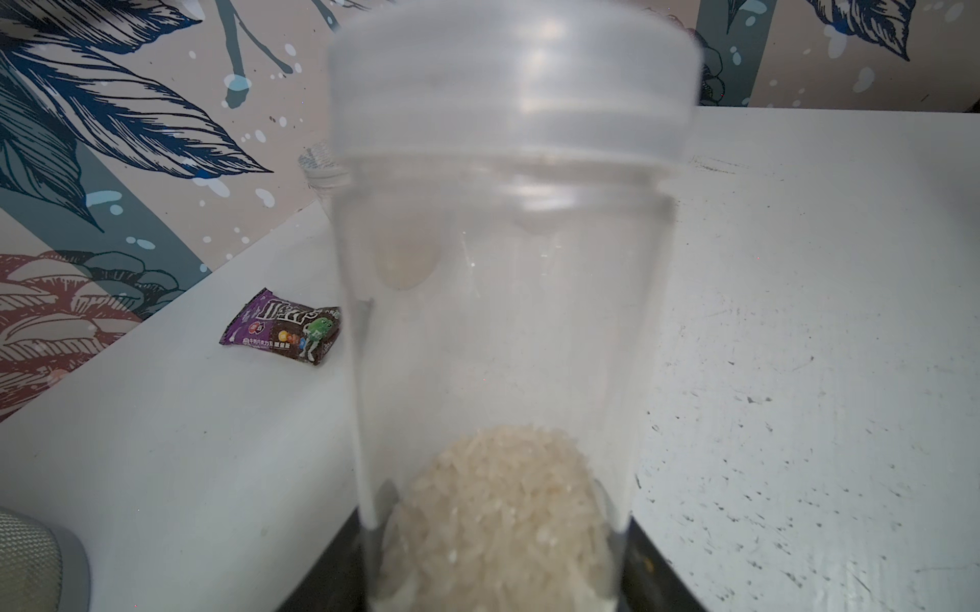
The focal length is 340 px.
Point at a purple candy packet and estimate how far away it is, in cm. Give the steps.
Location: (294, 330)
Edge pixels: (276, 352), (287, 300)
Span in pixels = sqrt((287 - 276)**2 + (352 - 300)**2) = 53 px
Actual span ~ 4.6 cm
Distance from the camera = focal length * actual span / span in pixels = 340 * 4.6 / 53 = 29.5 cm
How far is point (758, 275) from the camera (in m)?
0.274
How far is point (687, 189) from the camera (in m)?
0.363
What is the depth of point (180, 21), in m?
0.384
